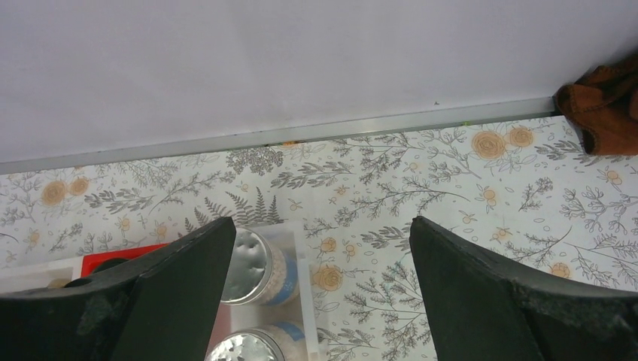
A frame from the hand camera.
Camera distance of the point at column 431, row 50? about 33.7 centimetres
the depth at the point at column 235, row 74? about 35.5 centimetres
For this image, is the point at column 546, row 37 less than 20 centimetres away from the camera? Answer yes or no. no
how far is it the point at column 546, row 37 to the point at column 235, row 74 about 32.8 centimetres
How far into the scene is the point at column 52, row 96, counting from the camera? about 36.9 centimetres
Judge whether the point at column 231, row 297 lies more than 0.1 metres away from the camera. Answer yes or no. yes
